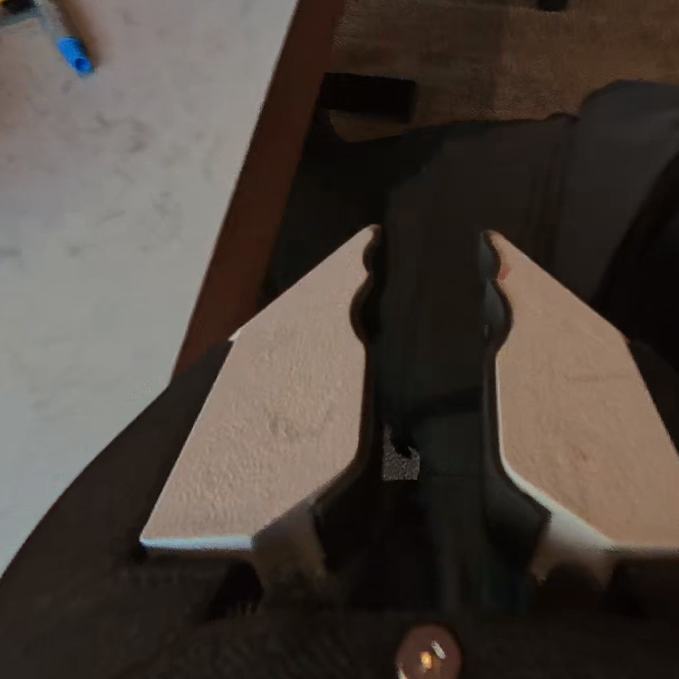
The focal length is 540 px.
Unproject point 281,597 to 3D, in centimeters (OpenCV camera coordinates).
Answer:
(-0.5, 2.7, 6.4)

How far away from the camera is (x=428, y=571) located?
0.207 metres

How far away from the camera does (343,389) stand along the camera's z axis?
8.6 cm

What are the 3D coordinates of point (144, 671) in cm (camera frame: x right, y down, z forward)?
(-1.6, 2.9, 5.7)

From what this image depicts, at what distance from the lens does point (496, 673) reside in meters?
0.051

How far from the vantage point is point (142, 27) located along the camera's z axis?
0.161 meters

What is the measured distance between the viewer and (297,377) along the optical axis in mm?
90

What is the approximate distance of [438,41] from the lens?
0.955m

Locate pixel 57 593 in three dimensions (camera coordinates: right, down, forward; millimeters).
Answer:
(-29, 27, 68)

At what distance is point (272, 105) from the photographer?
14.9 cm

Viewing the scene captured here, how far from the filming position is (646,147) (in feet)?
0.712

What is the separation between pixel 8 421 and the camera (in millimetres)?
133
